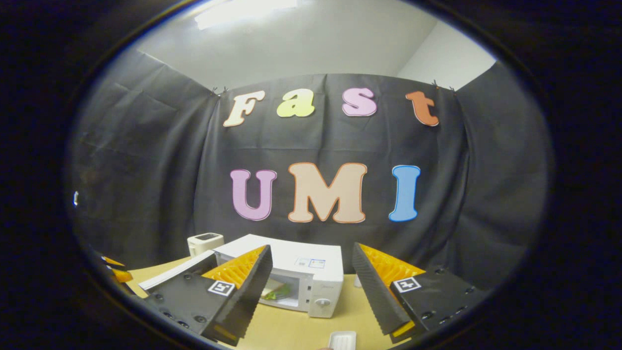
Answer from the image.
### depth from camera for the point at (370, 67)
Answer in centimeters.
154.6

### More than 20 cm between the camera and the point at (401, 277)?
no

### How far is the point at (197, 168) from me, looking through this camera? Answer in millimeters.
854

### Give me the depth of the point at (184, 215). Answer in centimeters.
71.9

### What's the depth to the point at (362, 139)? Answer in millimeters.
773

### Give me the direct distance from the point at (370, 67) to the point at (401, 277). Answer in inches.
93.2

